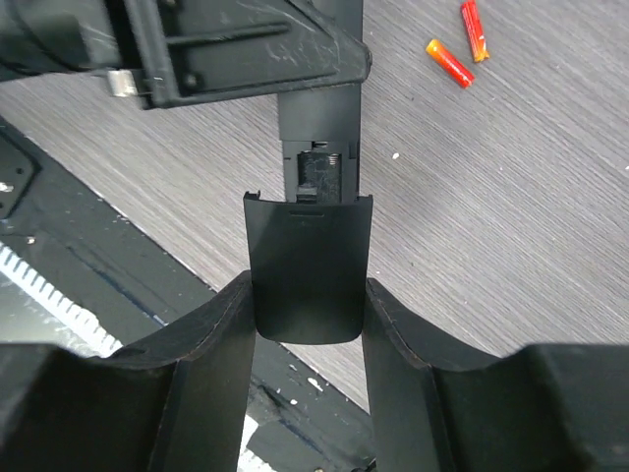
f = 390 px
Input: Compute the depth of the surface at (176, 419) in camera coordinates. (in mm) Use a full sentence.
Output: The camera sees the surface at (176, 419) at a depth of 63 millimeters.
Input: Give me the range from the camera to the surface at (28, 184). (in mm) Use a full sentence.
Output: Seen from the camera, the surface at (28, 184) lies at a depth of 352 millimeters.
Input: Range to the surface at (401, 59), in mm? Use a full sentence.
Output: In camera coordinates, the surface at (401, 59) has a depth of 295 millimeters.
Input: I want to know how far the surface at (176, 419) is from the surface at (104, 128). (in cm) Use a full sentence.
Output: The distance from the surface at (176, 419) to the surface at (104, 128) is 34.4 centimeters.
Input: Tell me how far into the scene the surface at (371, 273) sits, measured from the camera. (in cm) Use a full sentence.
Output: From the lens, the surface at (371, 273) is about 32.5 centimeters away.
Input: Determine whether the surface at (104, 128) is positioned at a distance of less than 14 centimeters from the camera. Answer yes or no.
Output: no
